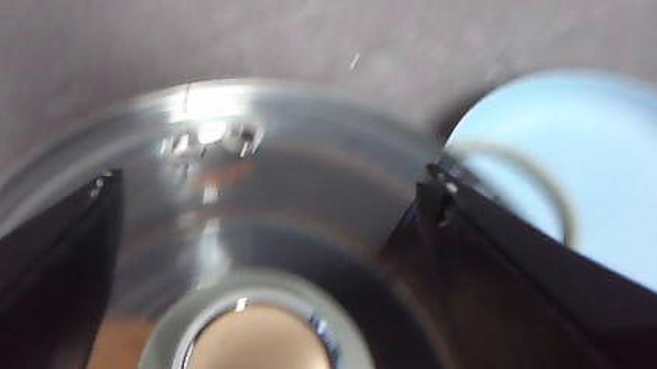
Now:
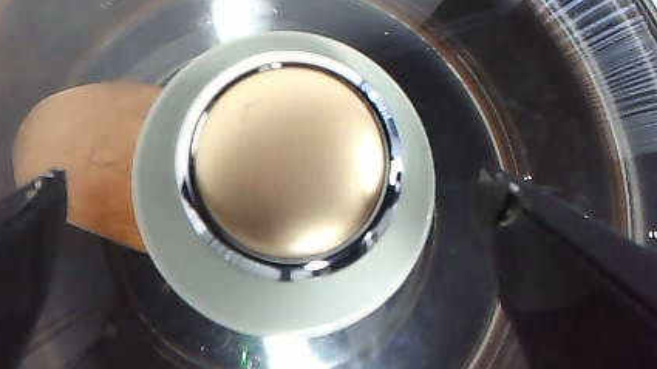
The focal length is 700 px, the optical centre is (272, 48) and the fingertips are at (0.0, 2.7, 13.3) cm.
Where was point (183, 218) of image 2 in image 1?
out of view
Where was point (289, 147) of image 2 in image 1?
out of view
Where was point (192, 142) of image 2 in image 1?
out of view
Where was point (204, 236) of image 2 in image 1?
out of view
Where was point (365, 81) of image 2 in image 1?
[315, 314]
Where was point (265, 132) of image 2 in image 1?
[237, 362]
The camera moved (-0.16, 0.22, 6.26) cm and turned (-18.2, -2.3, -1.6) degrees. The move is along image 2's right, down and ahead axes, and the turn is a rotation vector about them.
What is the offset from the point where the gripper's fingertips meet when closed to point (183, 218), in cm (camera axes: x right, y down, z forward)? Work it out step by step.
Same point in image 1: out of view, so can't triangulate
Estimated depth ≈ 14.0 cm
Right of the camera = (x - centre x) × depth / focal length = (183 - 272) × 14.0 / 700 = -1.8 cm
Down from the camera = (y - centre y) × depth / focal length = (218 - 48) × 14.0 / 700 = 3.4 cm
Offset = (right, down, depth) - fingertips = (-1.8, 3.4, 14.0) - (0.0, 2.7, 13.3) = (-1.8, 0.7, 0.7) cm
Between the fingers? yes
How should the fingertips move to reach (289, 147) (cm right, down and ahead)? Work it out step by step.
Same point in image 1: out of view, so can't triangulate
Estimated depth ≈ 13.8 cm
Right of the camera = (x - centre x) × depth / focal length = (289 - 272) × 13.8 / 700 = 0.3 cm
Down from the camera = (y - centre y) × depth / focal length = (147 - 48) × 13.8 / 700 = 2.0 cm
Offset = (right, down, depth) - fingertips = (0.3, 2.0, 13.8) - (0.0, 2.7, 13.3) = (0.3, -0.7, 0.5) cm
Between the fingers? maybe
